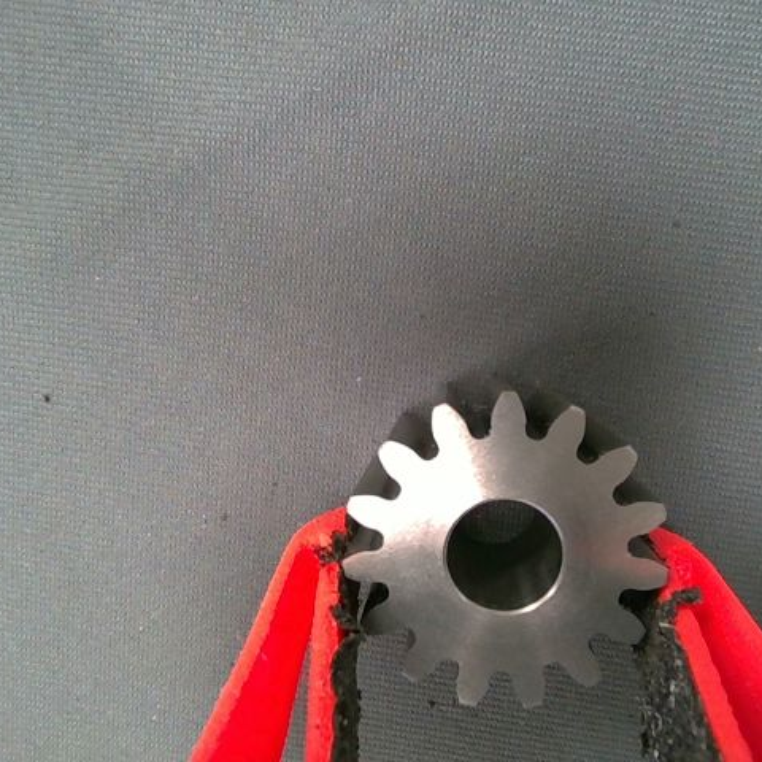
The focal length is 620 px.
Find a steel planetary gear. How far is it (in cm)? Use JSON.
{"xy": [513, 607], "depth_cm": 7.9}
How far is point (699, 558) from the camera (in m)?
0.081
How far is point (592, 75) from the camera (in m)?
0.093
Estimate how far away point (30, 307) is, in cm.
10.0
